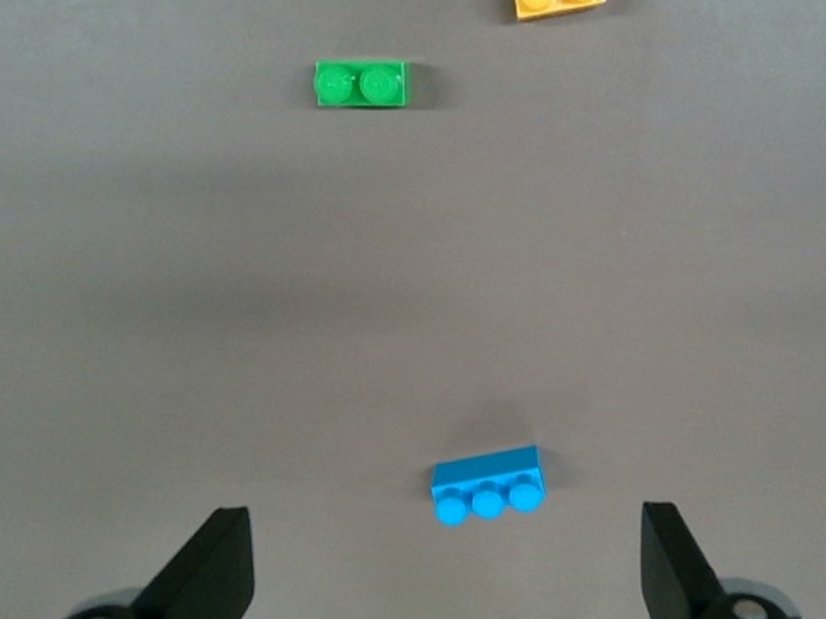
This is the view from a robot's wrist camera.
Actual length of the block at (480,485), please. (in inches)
3.8 in
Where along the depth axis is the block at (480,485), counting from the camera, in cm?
57.1 cm
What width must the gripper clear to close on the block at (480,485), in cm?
5.4 cm
